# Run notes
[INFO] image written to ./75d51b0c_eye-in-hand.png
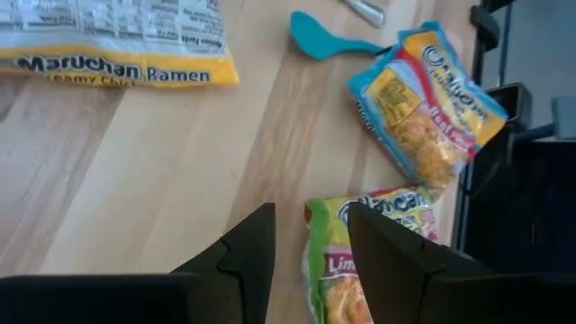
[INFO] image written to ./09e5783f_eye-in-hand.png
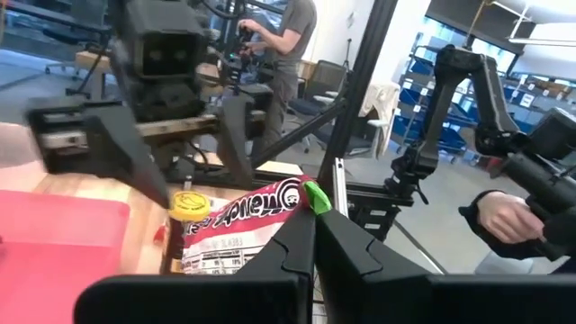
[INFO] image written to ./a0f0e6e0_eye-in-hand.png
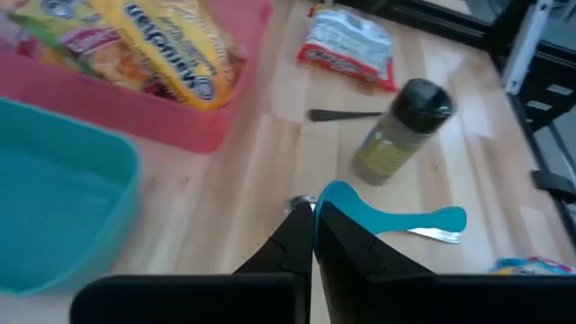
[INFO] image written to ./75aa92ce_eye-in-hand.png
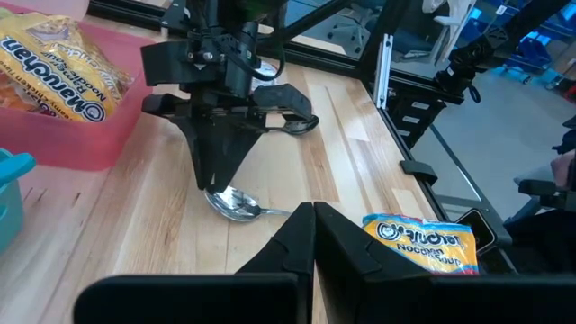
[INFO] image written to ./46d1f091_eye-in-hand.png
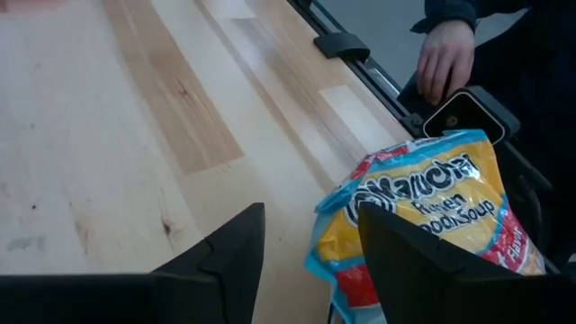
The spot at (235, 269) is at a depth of 66 millimeters.
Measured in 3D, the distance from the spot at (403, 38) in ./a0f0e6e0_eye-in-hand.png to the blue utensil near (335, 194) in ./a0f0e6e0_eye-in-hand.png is 459 millimeters.
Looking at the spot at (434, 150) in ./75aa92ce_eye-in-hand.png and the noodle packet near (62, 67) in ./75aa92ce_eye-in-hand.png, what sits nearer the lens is the noodle packet near (62, 67) in ./75aa92ce_eye-in-hand.png.
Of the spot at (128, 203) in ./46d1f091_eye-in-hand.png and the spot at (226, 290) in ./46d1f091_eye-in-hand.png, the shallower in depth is the spot at (226, 290) in ./46d1f091_eye-in-hand.png.
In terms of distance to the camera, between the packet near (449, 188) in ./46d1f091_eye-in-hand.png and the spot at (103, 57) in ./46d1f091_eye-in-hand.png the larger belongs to the spot at (103, 57) in ./46d1f091_eye-in-hand.png.
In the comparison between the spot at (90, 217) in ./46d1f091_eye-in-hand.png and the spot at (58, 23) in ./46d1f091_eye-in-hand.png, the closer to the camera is the spot at (90, 217) in ./46d1f091_eye-in-hand.png.
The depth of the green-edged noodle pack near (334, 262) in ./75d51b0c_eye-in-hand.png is 186 millimeters.
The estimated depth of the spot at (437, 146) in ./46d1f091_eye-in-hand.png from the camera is 164 millimeters.
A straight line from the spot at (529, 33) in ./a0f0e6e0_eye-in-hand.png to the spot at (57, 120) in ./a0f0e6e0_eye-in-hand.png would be 621 millimeters long.
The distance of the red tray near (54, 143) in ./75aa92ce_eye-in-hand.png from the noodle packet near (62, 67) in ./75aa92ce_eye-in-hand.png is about 82 millimeters.
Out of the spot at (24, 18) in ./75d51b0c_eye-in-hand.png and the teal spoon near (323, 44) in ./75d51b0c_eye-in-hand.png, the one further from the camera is the teal spoon near (323, 44) in ./75d51b0c_eye-in-hand.png.
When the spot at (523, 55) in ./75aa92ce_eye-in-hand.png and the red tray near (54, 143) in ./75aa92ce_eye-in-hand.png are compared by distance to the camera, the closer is the red tray near (54, 143) in ./75aa92ce_eye-in-hand.png.
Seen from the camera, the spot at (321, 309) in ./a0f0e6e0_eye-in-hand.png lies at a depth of 223 millimeters.
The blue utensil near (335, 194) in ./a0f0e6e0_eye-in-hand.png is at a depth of 120 millimeters.
